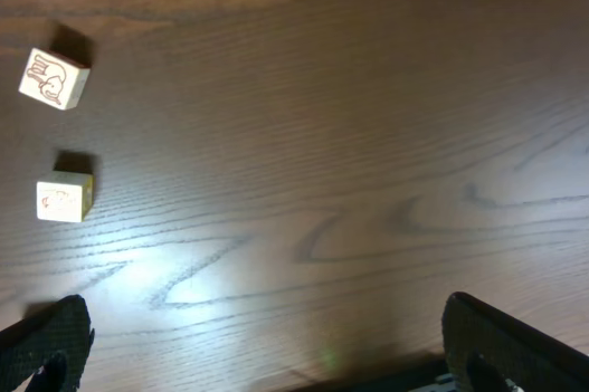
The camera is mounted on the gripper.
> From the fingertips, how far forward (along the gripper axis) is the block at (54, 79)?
17.2 cm
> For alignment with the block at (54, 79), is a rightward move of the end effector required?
No
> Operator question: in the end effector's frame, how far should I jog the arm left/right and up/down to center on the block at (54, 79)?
Left by 13.6 cm, up by 3.9 cm
